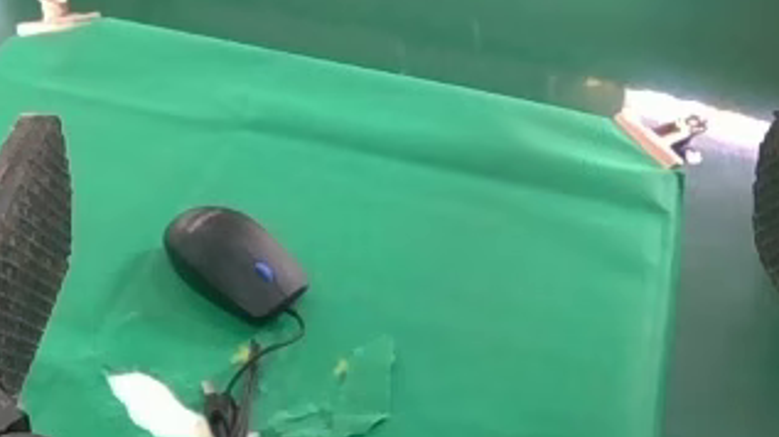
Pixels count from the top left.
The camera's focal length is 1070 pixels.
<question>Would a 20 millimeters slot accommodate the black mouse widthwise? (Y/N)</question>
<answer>N</answer>
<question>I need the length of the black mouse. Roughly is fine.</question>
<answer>around 98 millimeters</answer>
